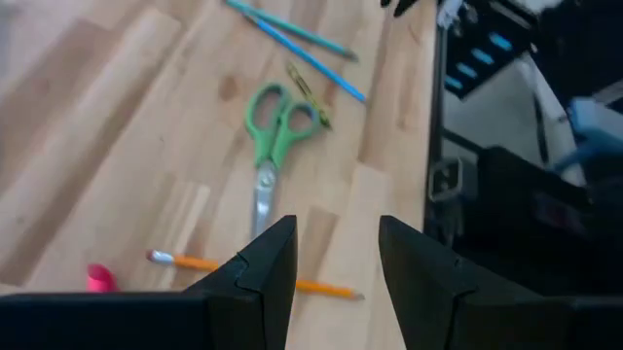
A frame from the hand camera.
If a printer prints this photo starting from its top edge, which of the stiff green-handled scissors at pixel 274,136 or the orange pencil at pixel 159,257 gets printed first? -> the stiff green-handled scissors
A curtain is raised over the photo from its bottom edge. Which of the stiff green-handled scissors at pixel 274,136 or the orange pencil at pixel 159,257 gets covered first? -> the orange pencil
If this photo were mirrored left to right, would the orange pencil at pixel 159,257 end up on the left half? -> no
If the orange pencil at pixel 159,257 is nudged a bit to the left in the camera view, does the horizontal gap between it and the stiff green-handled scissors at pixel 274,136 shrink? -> no
